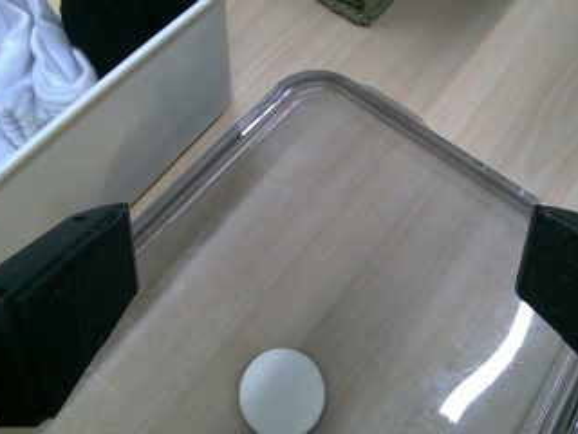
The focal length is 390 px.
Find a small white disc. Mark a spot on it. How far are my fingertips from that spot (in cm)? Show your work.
Where the fingertips would meet: at (334, 224), depth ≈ 11.2 cm
Small white disc: at (282, 395), depth ≈ 16.2 cm
Forward = object depth - fingertip depth = 16.2 - 11.2 = 5.0 cm
Right of the fingertips ≈ -1.7 cm
Down from the fingertips ≈ 7.1 cm
Distance = √(forward² + right² + down²) = √(5.0² + (-1.7)² + 7.1²) = 8.8 cm
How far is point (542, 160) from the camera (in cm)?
21.3
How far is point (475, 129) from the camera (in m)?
0.220
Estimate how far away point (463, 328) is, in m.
0.178
